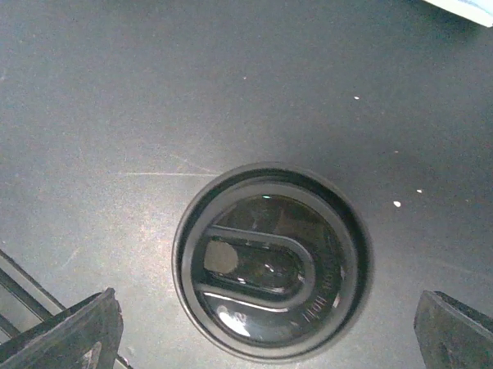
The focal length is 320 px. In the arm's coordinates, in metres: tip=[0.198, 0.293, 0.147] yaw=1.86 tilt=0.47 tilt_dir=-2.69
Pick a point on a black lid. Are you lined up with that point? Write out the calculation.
Black lid: pixel (272, 258)
Spot straight below the gripper: (274, 279)
Error right in the picture: about -0.001 m
Error up in the picture: about 0.009 m
Picture right, in the arm's axes = (cos(yaw), sin(yaw)) = (cos(1.86), sin(1.86)) = (-0.285, 0.958)
Picture up, in the arm's axes = (-sin(yaw), cos(yaw)) = (-0.958, -0.285)
Move = error right * picture right + error up * picture up = -0.001 * (-0.285, 0.958) + 0.009 * (-0.958, -0.285) = (-0.008, -0.004) m
New position = tip + move = (0.198, 0.293) + (-0.008, -0.004) = (0.190, 0.289) m
Length of the move = sqrt((-0.008)^2 + (-0.004)^2) = 0.009 m
Lined up (within 0.02 m)? 0.009 < 0.02, so yes
